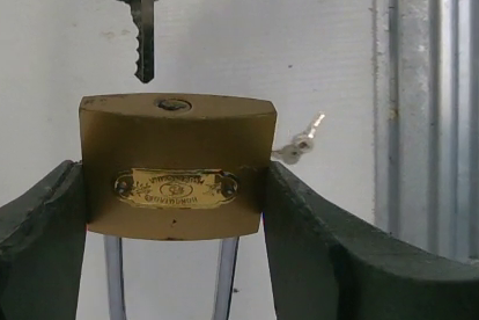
Quick check: is the brass padlock less than 36 mm wide? Return a boolean. Answer: false
For the brass padlock at <175, 164> to reach the location of the small silver key at <142, 7>, what distances along the camera's left/right, up/down and forward/back are needed? Answer: left 9 mm, up 44 mm and back 9 mm
